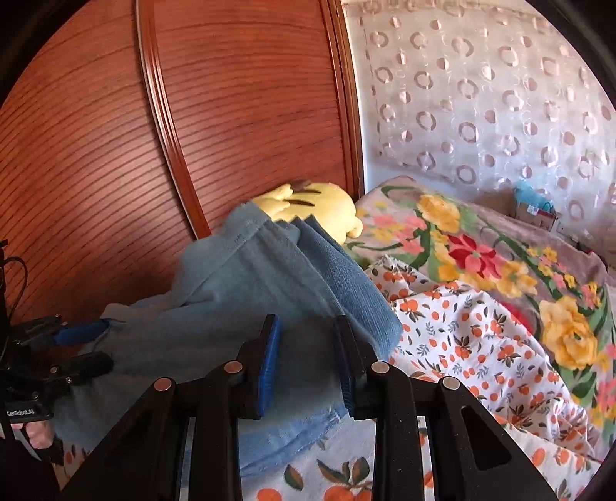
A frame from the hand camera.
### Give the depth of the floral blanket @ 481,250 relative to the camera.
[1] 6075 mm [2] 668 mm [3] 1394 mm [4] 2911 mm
[2] 668 mm

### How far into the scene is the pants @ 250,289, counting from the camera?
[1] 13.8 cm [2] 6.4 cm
[1] 13.8 cm

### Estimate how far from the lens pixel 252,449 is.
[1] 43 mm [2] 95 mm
[2] 95 mm

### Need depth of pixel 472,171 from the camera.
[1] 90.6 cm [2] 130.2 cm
[2] 130.2 cm

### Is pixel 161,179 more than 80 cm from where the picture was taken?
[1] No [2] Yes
[1] No

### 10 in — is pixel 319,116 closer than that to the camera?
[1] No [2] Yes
[1] No

